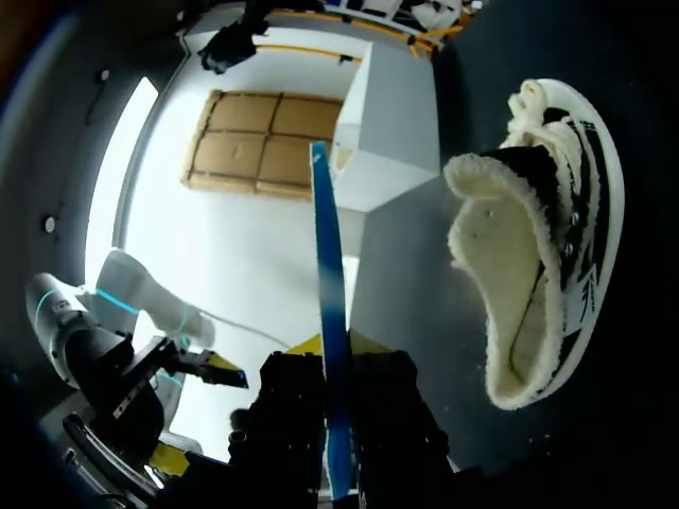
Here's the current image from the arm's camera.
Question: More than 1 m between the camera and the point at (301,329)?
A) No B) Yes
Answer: B) Yes

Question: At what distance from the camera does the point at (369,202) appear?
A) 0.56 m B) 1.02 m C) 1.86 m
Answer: A) 0.56 m

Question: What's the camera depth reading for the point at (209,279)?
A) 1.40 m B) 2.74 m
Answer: A) 1.40 m

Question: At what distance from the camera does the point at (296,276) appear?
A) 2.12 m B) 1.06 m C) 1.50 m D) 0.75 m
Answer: C) 1.50 m

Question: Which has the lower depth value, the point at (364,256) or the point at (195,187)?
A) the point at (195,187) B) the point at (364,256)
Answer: B) the point at (364,256)

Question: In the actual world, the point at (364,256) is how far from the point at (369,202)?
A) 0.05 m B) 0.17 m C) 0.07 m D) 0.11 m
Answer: B) 0.17 m

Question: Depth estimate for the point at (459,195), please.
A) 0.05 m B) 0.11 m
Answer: B) 0.11 m

